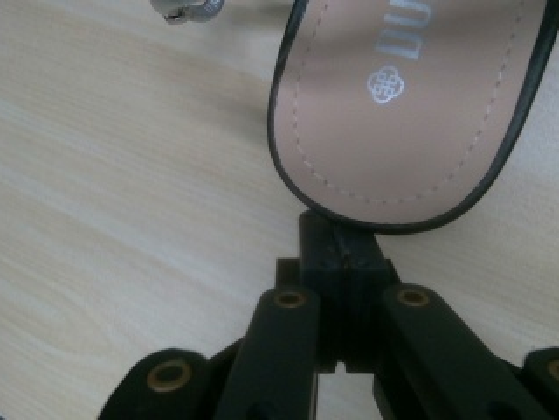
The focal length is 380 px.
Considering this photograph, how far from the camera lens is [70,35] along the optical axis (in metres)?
0.160

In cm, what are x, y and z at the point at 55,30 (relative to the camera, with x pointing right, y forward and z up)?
(-9.4, 16.2, 7.5)

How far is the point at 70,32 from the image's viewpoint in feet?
0.525

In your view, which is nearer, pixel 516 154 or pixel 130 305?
pixel 516 154

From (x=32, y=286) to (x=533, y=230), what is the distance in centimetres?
20.6

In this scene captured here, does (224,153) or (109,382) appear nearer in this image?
(224,153)

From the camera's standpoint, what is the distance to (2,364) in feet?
0.622

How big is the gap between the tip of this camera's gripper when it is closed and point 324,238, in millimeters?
21

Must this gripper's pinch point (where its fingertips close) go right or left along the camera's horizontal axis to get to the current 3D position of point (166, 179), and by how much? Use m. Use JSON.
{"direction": "left", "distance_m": 0.058}

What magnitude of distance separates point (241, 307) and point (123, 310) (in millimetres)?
55

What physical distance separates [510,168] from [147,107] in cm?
13.2

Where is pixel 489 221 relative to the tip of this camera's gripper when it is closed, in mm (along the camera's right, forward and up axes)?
(53, 6, 3)

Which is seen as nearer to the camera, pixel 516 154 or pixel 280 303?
pixel 280 303

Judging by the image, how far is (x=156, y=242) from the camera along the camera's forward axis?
6.19 inches

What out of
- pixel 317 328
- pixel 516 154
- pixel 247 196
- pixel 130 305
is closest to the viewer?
pixel 317 328

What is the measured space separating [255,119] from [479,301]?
0.321 feet

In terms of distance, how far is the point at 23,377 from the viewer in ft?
0.611

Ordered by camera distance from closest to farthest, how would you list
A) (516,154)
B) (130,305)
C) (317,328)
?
1. (317,328)
2. (516,154)
3. (130,305)

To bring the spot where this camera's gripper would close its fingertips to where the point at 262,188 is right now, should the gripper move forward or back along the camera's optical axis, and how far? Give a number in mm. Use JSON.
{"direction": "forward", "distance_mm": 27}

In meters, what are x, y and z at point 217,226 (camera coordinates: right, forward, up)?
(-0.024, 0.148, -0.006)

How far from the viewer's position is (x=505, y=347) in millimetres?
121

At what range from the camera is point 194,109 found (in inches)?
5.69

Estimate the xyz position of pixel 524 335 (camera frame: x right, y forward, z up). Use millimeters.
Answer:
(79, 119, -40)

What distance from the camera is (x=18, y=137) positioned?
17.4 centimetres

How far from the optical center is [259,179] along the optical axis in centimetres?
13.9

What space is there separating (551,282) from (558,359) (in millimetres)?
73
